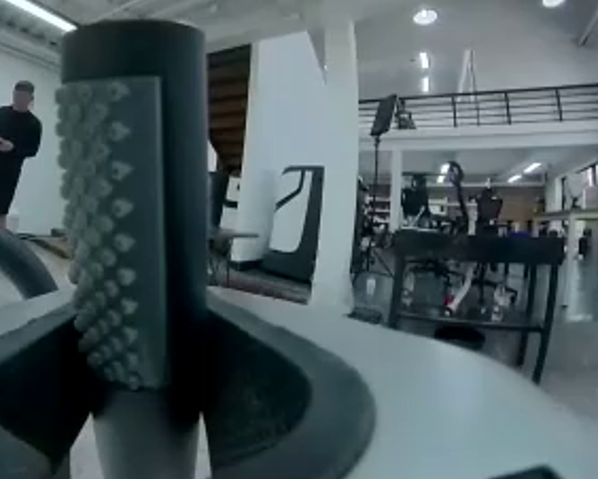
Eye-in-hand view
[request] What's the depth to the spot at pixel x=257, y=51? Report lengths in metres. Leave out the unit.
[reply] 3.037
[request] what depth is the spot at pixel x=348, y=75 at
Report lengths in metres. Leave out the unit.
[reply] 2.627
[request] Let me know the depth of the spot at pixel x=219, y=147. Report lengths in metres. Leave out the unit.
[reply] 4.899
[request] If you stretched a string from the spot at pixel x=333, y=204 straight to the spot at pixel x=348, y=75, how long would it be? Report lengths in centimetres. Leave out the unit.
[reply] 108.7
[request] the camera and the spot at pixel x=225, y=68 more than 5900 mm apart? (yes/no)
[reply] No.
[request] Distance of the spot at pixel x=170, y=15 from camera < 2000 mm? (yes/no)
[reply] No.
